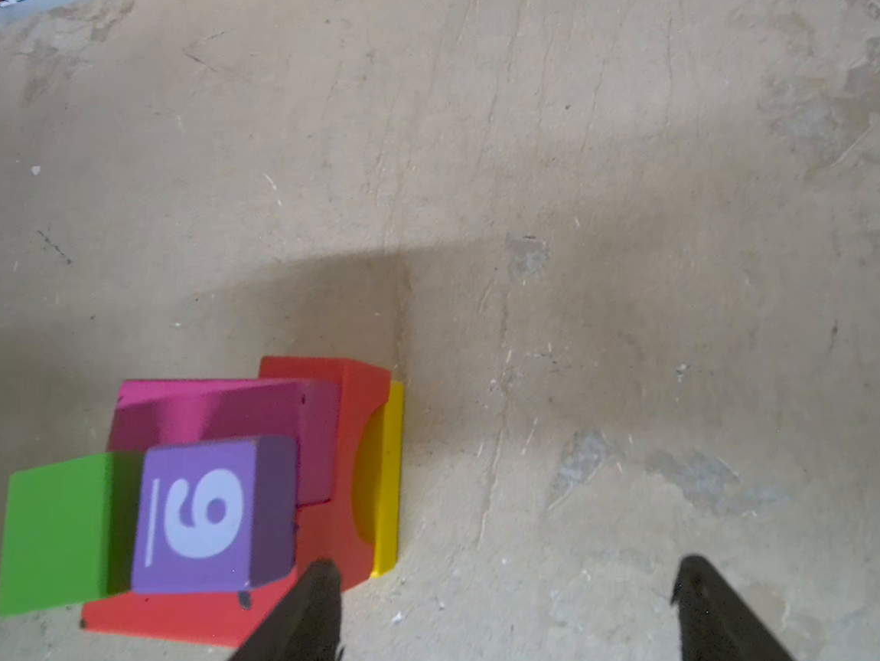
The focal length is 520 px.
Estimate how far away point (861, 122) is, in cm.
18.1
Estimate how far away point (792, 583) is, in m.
0.151
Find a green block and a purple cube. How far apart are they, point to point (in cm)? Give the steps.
Green block: pixel (74, 500), depth ~ 12.2 cm
Purple cube: pixel (217, 503), depth ~ 11.2 cm
Difference across the image ~ 3.9 cm
Depth difference = 12.2 - 11.2 = 1.0 cm
Total distance = sqrt(difference across the image**2 + depth difference**2) = sqrt(3.9**2 + 1.0**2) = 4.0 cm
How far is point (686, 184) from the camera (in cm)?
18.8
